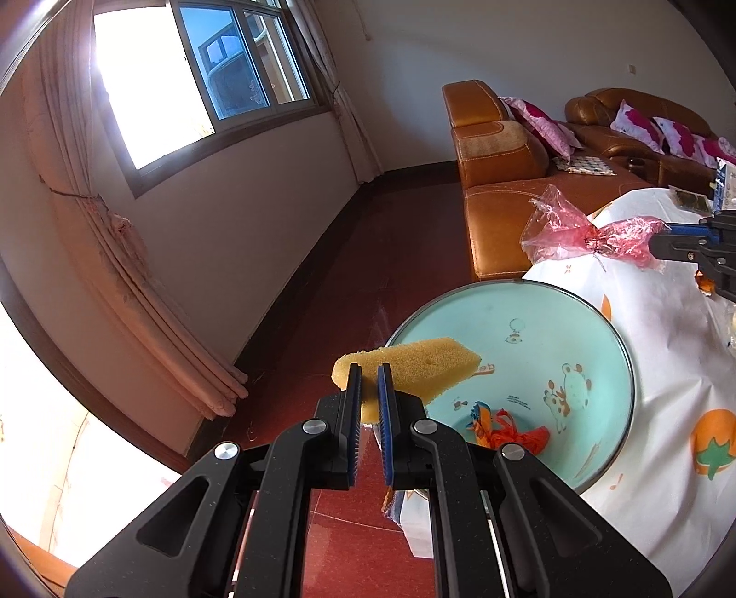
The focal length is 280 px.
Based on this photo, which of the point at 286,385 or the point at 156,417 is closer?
the point at 156,417

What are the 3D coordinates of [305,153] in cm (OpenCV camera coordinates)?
(-41.1, -96.1, 162.5)

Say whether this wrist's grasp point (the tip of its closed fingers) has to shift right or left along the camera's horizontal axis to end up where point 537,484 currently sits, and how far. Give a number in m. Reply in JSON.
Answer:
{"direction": "right", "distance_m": 0.043}

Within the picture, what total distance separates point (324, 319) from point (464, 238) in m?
0.910

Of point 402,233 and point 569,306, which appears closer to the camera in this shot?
point 569,306

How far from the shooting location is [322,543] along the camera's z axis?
553 mm

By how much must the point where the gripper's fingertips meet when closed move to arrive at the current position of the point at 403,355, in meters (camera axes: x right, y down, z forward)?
(0.018, -0.007, 0.016)

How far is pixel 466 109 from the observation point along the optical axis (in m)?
1.100

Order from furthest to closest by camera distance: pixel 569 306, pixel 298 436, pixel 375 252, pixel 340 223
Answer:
pixel 340 223
pixel 375 252
pixel 569 306
pixel 298 436

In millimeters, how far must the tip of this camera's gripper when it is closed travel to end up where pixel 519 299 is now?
211

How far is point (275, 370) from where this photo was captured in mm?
1132

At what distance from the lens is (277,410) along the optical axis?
960 millimetres

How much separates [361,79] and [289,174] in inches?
55.32

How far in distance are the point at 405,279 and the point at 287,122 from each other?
1206 mm

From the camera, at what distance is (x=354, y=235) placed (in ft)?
6.438

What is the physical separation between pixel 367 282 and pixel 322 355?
0.500 m

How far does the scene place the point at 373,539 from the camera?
542 mm

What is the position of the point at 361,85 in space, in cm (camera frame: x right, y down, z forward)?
(-6.7, -194.1, 200.7)

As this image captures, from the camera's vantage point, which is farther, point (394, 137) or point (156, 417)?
point (394, 137)

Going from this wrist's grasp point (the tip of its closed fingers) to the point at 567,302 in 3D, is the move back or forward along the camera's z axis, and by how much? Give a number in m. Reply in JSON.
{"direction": "forward", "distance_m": 0.097}

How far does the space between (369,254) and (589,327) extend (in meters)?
1.550

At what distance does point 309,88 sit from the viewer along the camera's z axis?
177.4 centimetres

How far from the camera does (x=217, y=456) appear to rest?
6.1 centimetres

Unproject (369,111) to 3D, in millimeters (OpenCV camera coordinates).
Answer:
(7, -1733, 2164)

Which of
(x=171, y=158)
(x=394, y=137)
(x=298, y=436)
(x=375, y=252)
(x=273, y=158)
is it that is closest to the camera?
(x=298, y=436)

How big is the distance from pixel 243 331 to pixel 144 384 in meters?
0.529

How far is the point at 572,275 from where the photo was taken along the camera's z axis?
1.235 feet
